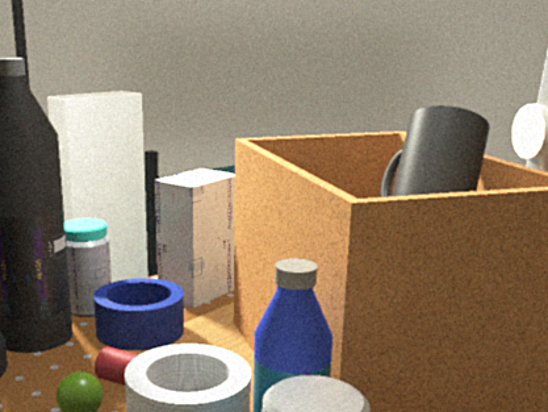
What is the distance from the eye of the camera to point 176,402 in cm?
55.2

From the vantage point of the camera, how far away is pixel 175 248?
0.875m

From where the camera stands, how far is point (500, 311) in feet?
1.856

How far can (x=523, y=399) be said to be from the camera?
597 mm

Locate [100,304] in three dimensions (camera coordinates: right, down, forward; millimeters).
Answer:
(-192, 109, 747)

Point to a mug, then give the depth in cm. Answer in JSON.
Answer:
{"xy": [439, 153], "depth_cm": 63.1}

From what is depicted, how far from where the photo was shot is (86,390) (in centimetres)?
59.4

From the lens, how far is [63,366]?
2.322ft

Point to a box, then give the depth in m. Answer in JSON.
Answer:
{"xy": [196, 233], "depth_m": 0.857}

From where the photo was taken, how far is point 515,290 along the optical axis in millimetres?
565

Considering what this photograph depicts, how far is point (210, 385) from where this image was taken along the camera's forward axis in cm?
64.4
